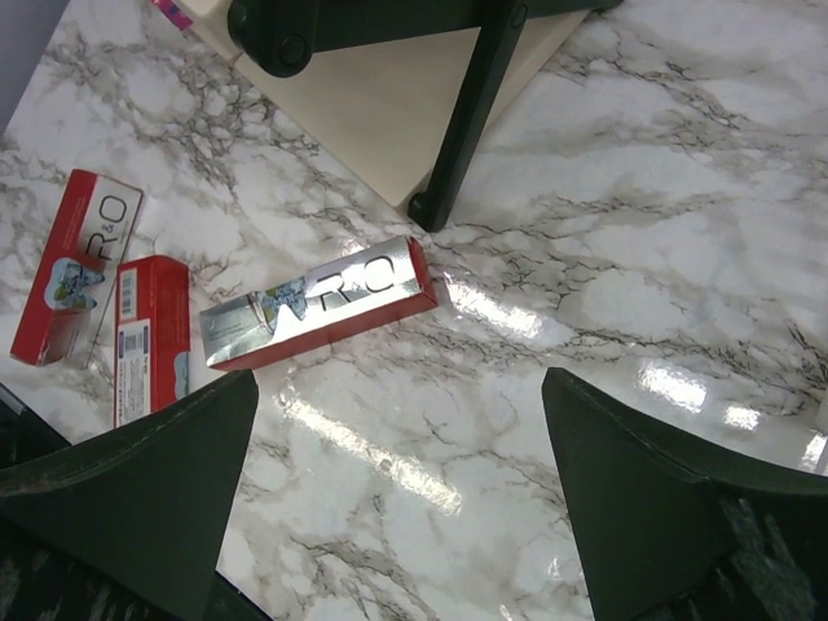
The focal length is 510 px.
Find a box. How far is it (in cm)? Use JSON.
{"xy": [371, 287], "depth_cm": 36.3}
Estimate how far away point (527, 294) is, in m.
0.37
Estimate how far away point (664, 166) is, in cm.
35.3
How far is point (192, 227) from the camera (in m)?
0.48
